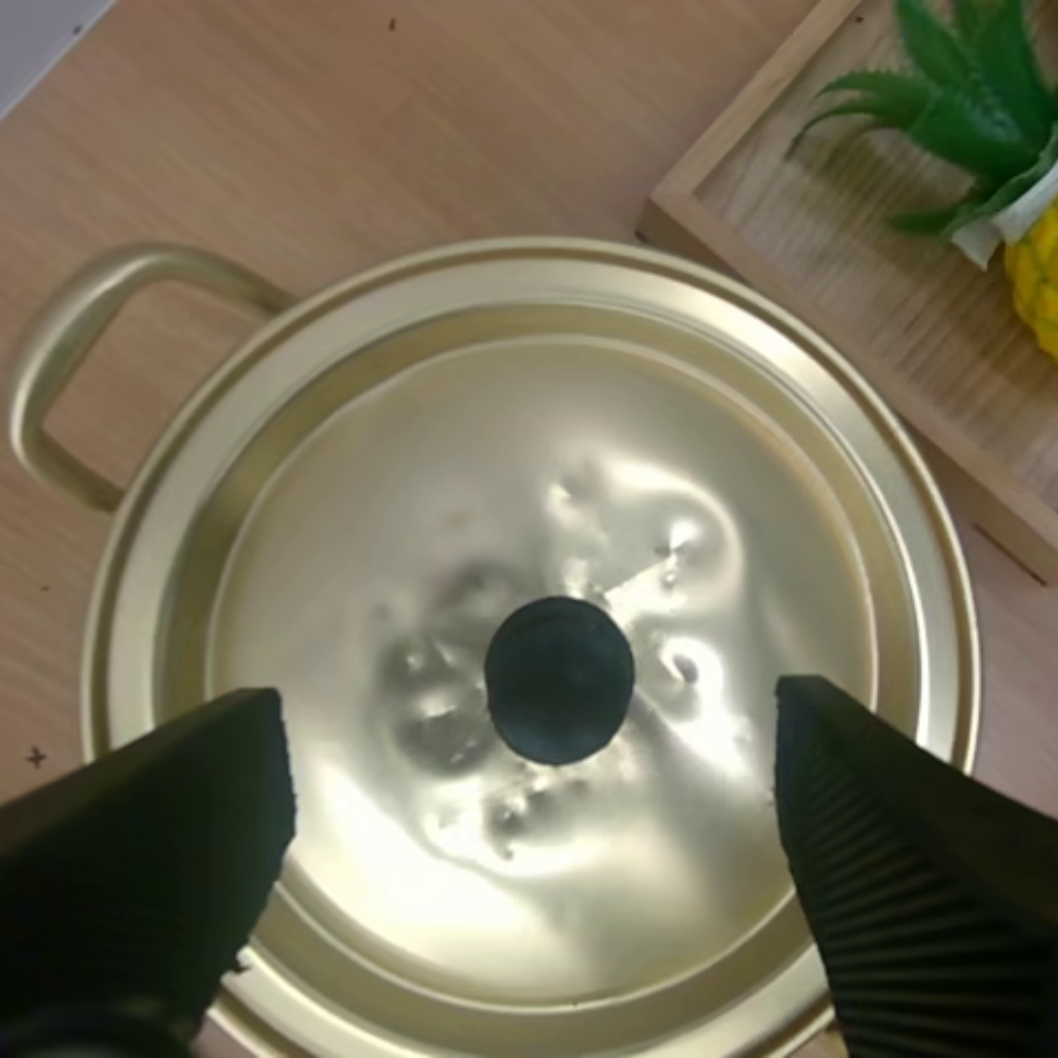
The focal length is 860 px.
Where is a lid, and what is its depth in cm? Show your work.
Position in the image: (574, 422)
Edge pixels: (84, 648), (977, 648)
Size in pixels = 977 - 84 = 893 px
True size ≈ 17.2 cm
Depth = focal length × true size / size in pixels = 860 × 17.2 / 893 = 16.6 cm
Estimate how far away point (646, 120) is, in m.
0.248
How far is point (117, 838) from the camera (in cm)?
8.0
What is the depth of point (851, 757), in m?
0.093
